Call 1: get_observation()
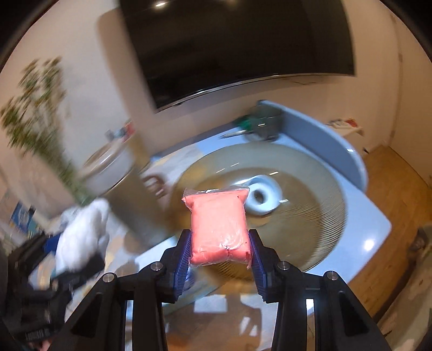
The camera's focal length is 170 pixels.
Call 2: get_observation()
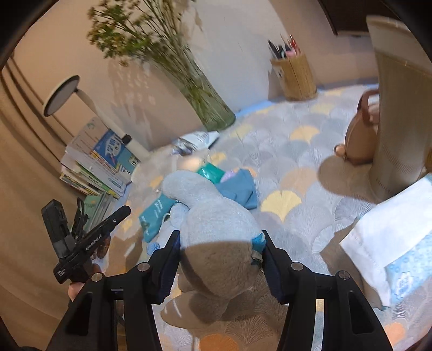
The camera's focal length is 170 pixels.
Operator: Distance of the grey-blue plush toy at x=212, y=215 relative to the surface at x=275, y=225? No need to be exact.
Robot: 0.13 meters
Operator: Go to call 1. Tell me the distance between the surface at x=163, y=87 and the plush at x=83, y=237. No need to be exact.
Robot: 0.40 meters
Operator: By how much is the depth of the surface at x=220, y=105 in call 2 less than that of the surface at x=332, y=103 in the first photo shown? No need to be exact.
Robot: 0.28 meters
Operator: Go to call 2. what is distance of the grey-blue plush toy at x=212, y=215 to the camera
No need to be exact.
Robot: 0.11 meters
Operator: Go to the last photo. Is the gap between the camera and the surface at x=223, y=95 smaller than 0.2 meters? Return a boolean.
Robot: False
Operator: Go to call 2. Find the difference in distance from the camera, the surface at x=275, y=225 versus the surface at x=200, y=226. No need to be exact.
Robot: 0.10 meters
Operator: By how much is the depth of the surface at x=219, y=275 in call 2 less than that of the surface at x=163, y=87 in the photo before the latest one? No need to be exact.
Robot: 0.25 meters
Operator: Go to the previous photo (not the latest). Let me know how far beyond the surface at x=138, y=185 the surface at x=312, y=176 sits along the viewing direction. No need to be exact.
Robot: 0.09 meters
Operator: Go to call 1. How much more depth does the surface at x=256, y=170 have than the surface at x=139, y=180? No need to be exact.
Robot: 0.16 meters
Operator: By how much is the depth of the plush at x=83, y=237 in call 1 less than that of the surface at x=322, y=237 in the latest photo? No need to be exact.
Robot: 0.08 meters
